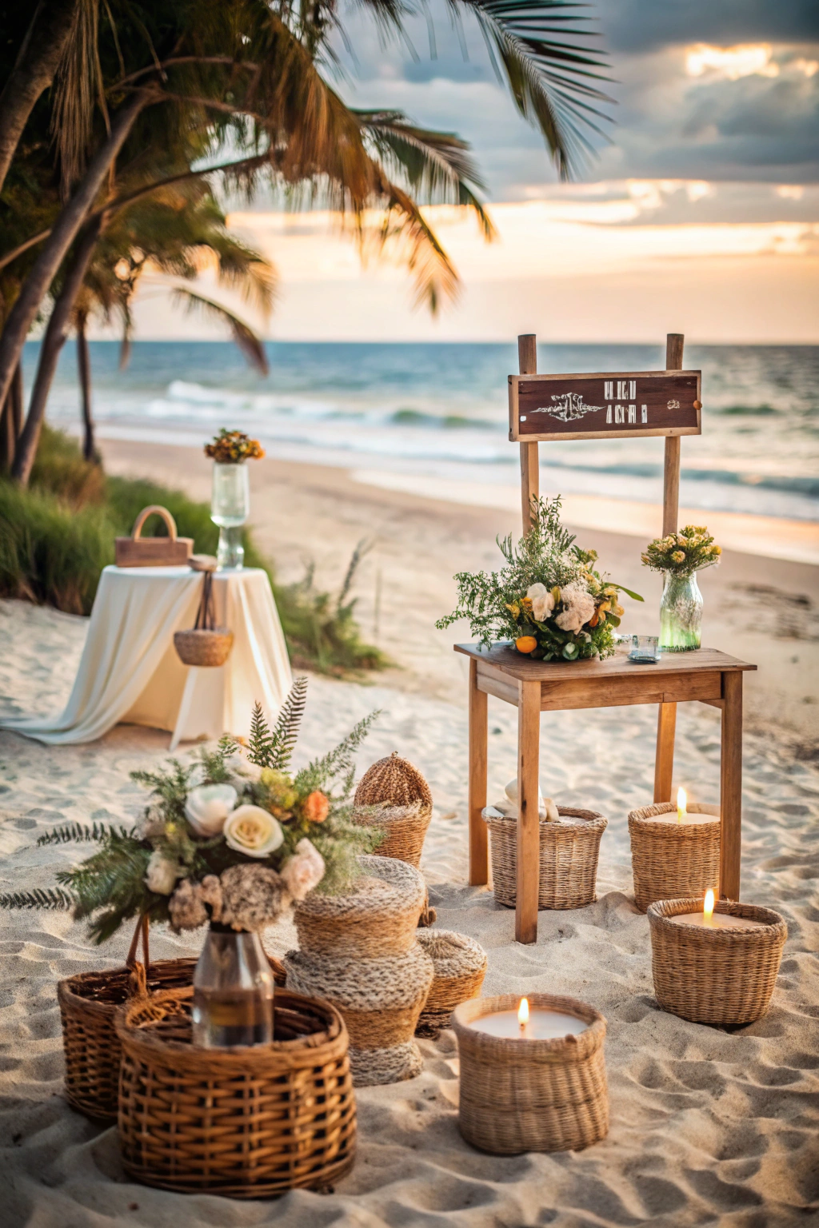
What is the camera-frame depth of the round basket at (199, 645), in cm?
511.7
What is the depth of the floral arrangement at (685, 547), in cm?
386.7
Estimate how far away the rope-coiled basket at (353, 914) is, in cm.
253.3
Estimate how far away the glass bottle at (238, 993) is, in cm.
211.7
